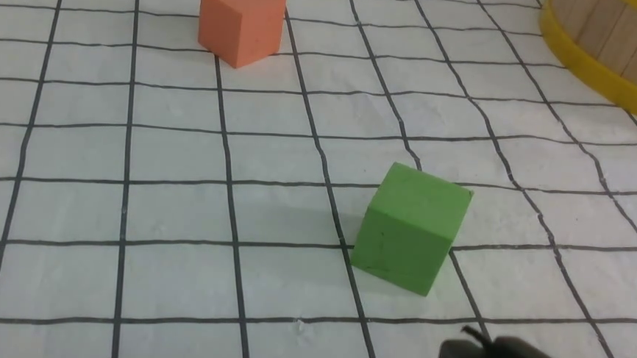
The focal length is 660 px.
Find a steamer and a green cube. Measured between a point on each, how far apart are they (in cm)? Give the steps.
Steamer: at (616, 45), depth ≈ 39.4 cm
Green cube: at (410, 228), depth ≈ 26.2 cm
Difference across the image ≈ 19.1 cm
Depth difference = 39.4 - 26.2 = 13.2 cm
Straight-line distance = sqrt(difference across the image^2 + depth difference^2) = sqrt(19.1^2 + 13.2^2) = 23.2 cm
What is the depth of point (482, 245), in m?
0.310
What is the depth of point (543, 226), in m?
0.325
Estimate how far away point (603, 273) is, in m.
0.309
